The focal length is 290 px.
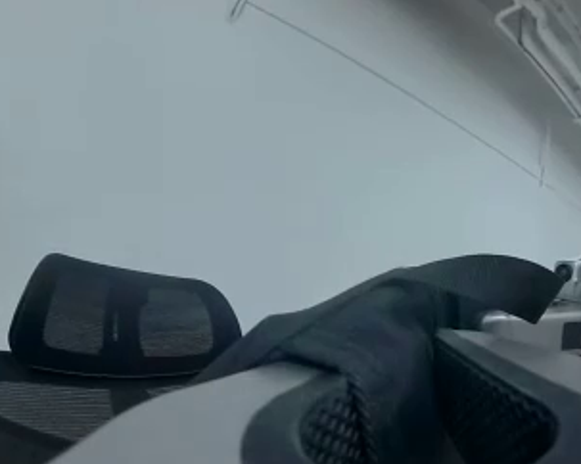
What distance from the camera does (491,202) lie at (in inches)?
65.10

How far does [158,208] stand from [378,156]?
1025 millimetres

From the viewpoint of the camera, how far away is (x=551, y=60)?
1.209m

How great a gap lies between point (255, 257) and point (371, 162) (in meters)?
0.715

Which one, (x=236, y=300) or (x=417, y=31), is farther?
(x=417, y=31)

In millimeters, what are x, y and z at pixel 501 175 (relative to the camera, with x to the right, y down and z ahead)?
(1495, -385, 1676)

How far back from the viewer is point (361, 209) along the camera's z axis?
1395 millimetres

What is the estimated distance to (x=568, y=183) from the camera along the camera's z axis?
6.409 feet

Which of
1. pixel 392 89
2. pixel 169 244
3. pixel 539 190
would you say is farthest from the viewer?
pixel 539 190

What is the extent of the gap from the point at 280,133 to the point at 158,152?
1.666 feet

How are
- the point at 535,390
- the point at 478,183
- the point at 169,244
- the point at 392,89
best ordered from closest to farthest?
the point at 535,390
the point at 169,244
the point at 392,89
the point at 478,183

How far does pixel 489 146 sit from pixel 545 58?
31.20 inches

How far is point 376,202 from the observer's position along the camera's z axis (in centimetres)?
141.1

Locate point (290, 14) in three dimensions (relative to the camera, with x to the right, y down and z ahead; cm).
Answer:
(-8.0, -106.4, 125.3)

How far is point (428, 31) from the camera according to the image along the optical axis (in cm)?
145.5

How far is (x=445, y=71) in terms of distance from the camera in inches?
59.20

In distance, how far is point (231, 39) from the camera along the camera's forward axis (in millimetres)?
1200

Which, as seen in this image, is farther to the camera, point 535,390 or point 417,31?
point 417,31

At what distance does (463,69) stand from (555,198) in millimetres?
1580

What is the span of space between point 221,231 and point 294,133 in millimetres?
523

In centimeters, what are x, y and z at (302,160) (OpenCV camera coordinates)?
(4.2, -32.0, 130.8)

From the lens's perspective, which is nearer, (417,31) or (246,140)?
(246,140)

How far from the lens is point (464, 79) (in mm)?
1547
